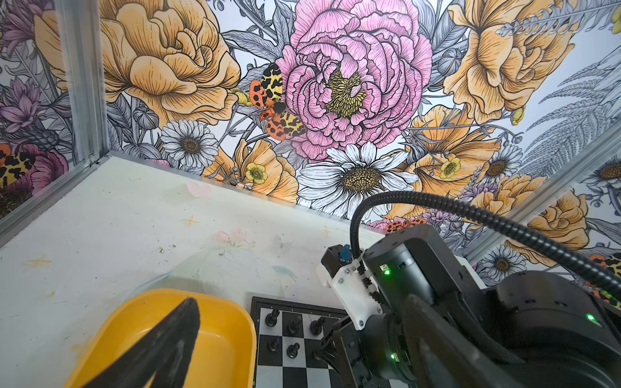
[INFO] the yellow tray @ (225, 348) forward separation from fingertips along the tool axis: 11.4 centimeters
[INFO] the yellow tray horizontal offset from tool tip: left: 10.4 centimeters
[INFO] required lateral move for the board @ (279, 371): left
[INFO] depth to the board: 29.4 centimeters
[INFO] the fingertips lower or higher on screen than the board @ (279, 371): higher
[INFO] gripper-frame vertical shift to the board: down: 25.1 centimeters
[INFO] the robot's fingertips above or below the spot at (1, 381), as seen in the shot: above
